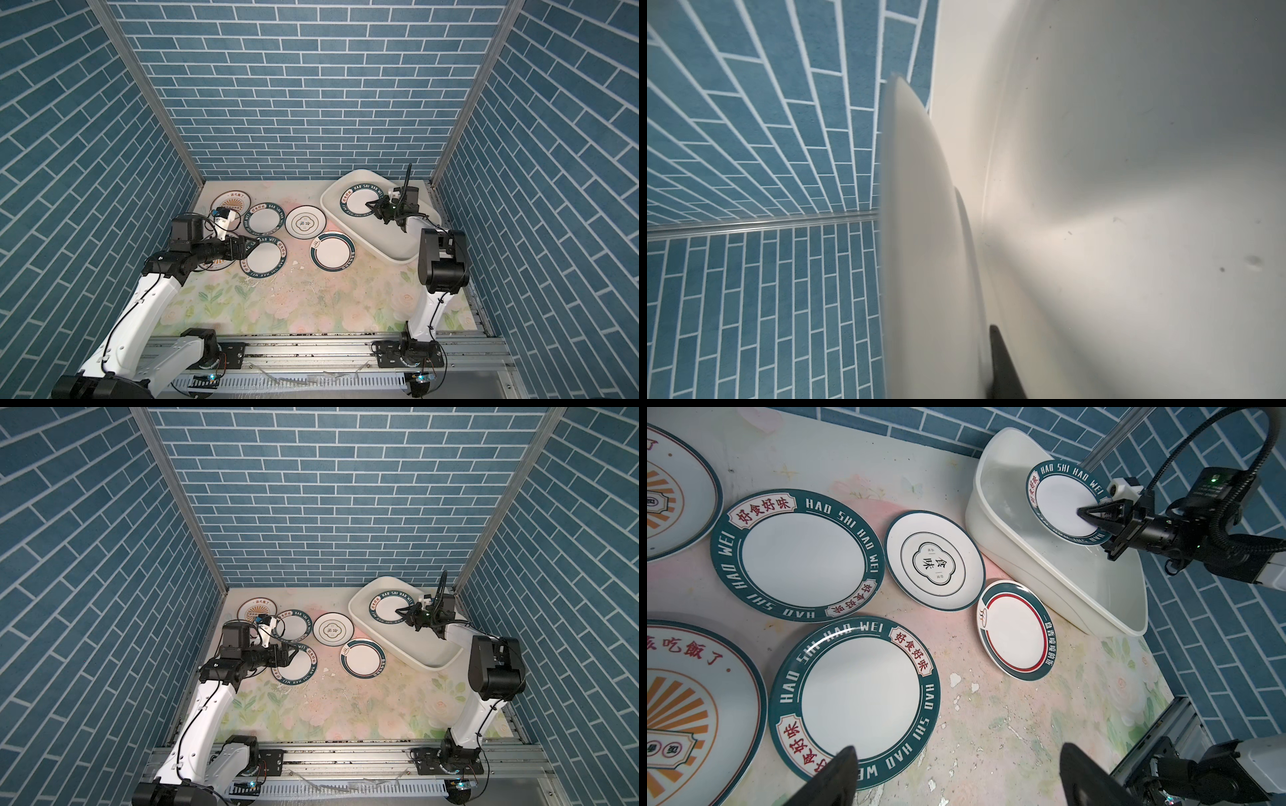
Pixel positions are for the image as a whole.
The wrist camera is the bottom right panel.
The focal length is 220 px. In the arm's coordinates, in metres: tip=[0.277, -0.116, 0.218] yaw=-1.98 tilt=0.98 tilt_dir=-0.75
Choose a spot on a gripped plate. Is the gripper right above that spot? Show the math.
Gripped plate: pixel (1061, 500)
Where the gripper would land: (879, 735)
Offset right in the image ≈ 0.243 m
Offset up in the image ≈ 0.356 m
Image right, in the arm's axes = (cos(yaw), sin(yaw)) = (cos(-1.98), sin(-1.98)) = (-0.398, -0.917)
Image up, in the arm's axes = (-sin(yaw), cos(yaw)) = (0.917, -0.398)
Move = offset right * image right + offset up * image up = 0.243 * (-0.398, -0.917) + 0.356 * (0.917, -0.398) = (0.230, -0.365) m
Target = tip + move = (0.277, -0.116) + (0.230, -0.365) = (0.507, -0.481) m
Length of the move = sqrt(0.230^2 + (-0.365)^2) = 0.431 m
Lined up (within 0.02 m)? 0.431 >= 0.02, so no
